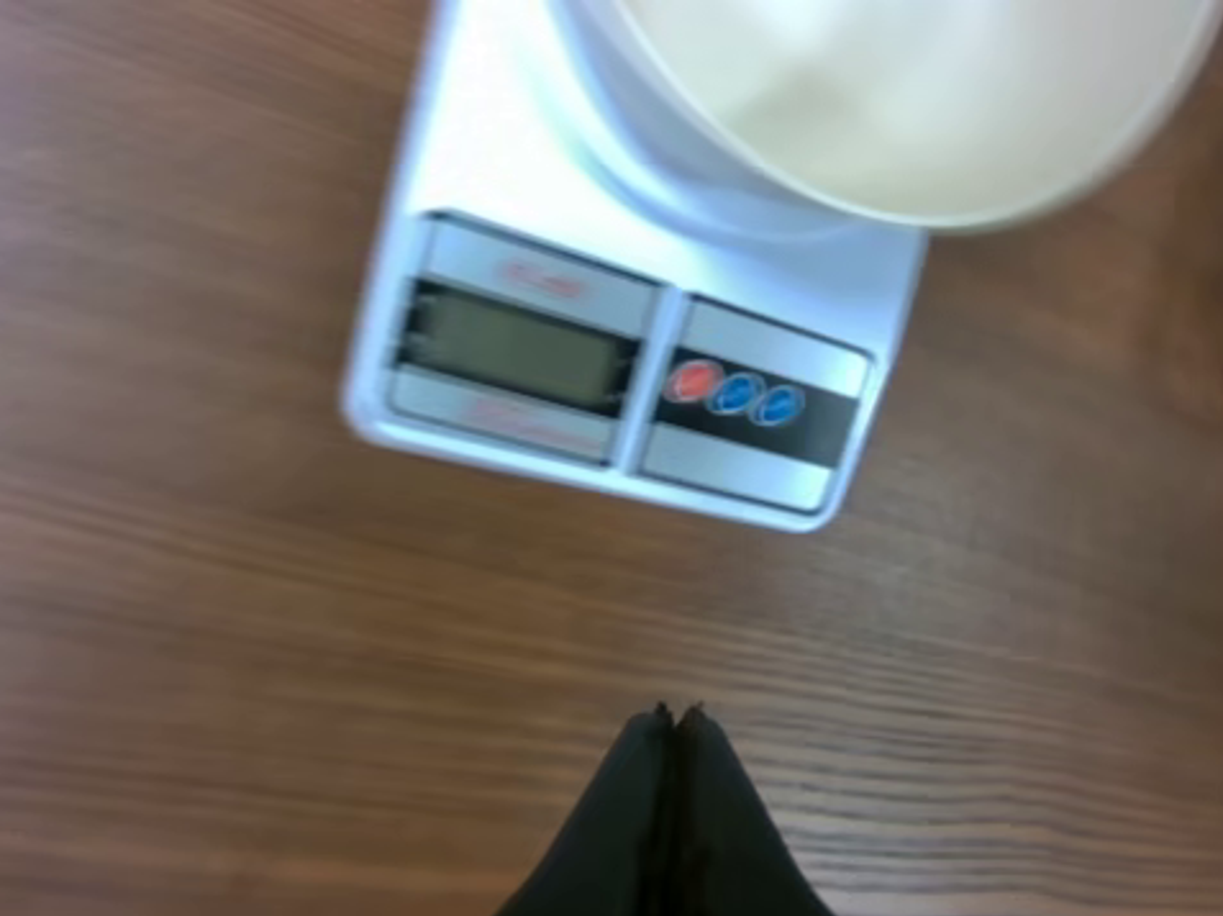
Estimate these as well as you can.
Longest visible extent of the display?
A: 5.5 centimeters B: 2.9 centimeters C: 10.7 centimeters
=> A: 5.5 centimeters
